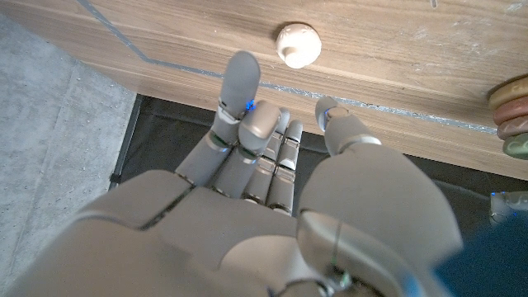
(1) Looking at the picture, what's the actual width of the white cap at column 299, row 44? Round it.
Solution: 4 centimeters
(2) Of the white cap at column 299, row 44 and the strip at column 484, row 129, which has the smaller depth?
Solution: The white cap
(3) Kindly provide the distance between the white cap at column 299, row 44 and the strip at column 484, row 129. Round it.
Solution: 36 centimeters
